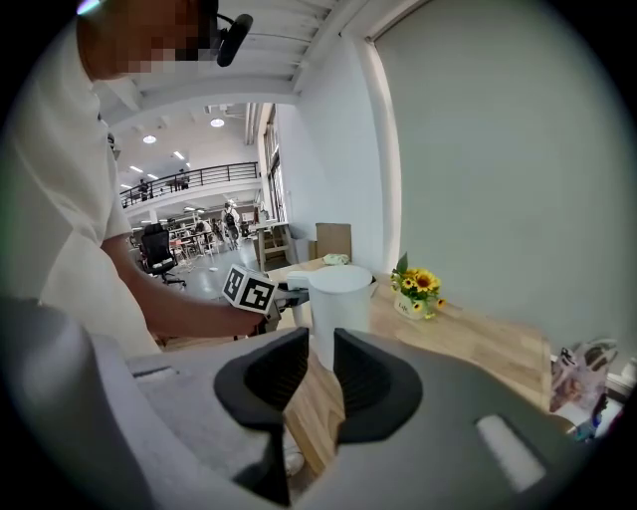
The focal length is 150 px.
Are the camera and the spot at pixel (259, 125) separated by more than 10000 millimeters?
no
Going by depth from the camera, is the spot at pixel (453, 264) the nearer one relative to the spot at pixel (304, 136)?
yes
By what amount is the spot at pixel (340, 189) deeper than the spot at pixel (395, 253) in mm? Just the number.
237
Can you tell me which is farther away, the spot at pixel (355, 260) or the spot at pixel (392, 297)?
spot at pixel (355, 260)
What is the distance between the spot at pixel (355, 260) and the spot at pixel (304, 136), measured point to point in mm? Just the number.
1608
